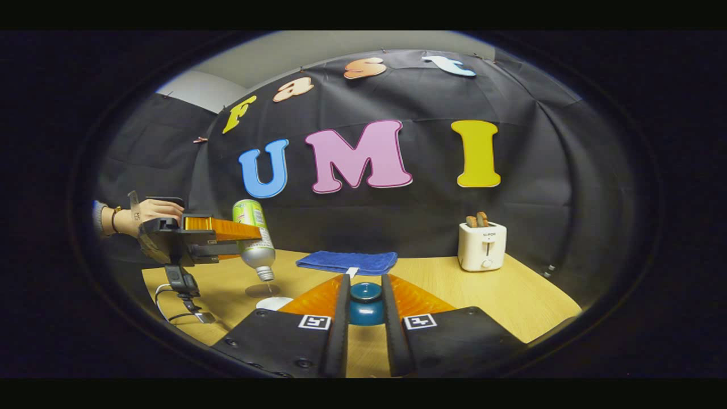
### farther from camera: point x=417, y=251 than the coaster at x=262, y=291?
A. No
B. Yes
B. Yes

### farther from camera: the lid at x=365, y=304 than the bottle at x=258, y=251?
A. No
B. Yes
A. No

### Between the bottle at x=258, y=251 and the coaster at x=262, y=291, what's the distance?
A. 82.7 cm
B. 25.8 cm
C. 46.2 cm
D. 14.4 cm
B. 25.8 cm

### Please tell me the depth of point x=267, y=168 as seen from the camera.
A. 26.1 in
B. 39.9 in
A. 26.1 in

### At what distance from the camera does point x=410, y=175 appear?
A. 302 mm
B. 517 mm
B. 517 mm

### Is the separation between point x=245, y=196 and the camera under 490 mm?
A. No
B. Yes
A. No

